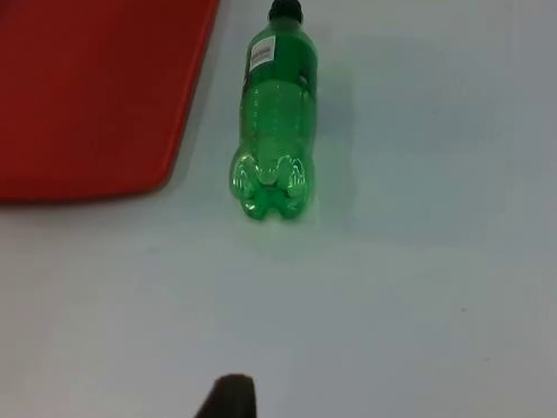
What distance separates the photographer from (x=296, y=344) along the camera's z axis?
1.441 feet

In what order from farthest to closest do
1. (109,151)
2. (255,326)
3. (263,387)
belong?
(109,151), (255,326), (263,387)

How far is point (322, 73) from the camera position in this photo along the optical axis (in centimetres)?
62.6

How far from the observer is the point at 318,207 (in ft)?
1.695

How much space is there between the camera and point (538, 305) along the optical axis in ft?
1.466

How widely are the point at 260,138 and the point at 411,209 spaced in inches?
4.83

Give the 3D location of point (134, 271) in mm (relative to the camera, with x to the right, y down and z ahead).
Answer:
(-102, 44, 489)

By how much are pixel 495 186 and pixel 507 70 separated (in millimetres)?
142

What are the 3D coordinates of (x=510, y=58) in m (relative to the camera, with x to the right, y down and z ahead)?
(0.206, -0.134, 0.621)

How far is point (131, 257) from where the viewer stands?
49.7 centimetres

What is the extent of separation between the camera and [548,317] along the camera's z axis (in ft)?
1.445

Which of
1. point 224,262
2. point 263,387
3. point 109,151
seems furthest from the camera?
point 109,151

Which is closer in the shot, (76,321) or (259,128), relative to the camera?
(76,321)

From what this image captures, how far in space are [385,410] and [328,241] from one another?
0.437 feet

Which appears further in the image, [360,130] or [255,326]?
[360,130]

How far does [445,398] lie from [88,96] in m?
0.400

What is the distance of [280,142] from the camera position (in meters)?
0.493

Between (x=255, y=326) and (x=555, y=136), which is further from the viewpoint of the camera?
(x=555, y=136)

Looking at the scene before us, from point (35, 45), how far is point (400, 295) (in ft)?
1.432

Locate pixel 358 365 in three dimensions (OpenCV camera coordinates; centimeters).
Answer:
(5.0, 9.7, 42.6)

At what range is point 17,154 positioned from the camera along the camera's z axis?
1.880ft

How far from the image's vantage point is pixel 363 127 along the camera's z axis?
0.573 m

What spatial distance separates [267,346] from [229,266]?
2.80 inches
